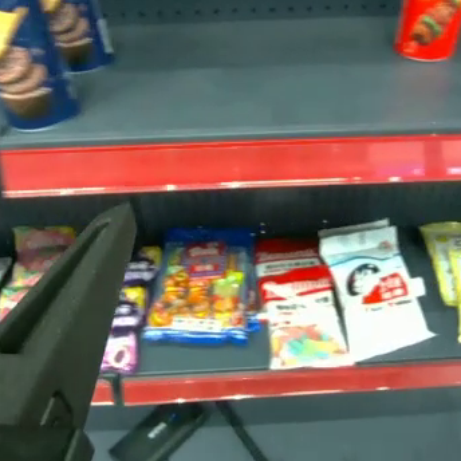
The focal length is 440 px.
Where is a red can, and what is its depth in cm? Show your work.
Pixel: (437, 23)
Opposite edges: (400, 18), (460, 29)
Span in the image = √((460 - 400)² + (29 - 18)²) = 61 px
True span ≈ 6.4 cm
Distance from the camera = focal length × true span / span in the image = 440 × 6.4 / 61 = 46.2 cm
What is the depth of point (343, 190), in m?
0.807
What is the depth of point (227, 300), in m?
0.725
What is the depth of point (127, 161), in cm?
38.0
